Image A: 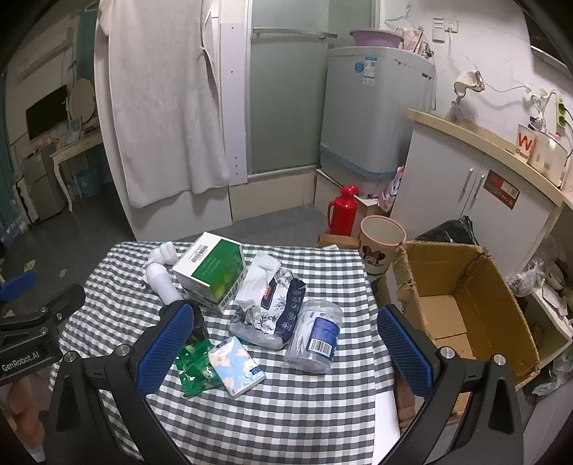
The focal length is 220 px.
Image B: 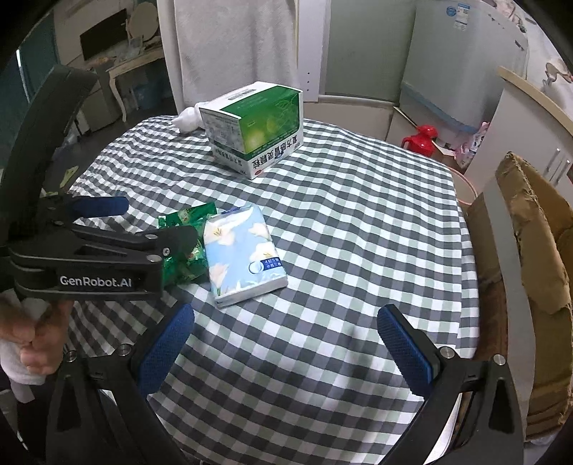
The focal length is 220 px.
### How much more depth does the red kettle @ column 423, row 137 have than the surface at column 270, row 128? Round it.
51 cm

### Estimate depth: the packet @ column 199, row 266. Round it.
15 cm

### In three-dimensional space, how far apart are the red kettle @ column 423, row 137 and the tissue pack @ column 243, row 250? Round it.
92 cm

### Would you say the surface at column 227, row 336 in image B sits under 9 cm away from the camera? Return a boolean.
false

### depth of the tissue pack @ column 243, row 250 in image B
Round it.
15 cm

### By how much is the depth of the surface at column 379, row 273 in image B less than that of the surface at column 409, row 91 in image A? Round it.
55 cm

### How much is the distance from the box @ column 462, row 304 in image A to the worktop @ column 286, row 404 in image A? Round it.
38 cm

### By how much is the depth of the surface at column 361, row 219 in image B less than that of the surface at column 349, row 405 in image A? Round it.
3 cm

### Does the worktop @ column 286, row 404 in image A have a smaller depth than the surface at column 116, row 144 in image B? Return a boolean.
true

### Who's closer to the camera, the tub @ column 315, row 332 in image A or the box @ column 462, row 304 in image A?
the tub

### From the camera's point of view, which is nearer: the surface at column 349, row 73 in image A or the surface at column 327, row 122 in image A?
the surface at column 349, row 73 in image A

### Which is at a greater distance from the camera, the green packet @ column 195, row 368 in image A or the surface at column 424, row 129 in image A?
the surface at column 424, row 129 in image A

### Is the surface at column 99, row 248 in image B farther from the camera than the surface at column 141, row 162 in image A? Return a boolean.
false

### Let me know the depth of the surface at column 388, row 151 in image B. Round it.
26 cm

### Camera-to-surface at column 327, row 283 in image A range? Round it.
38 cm

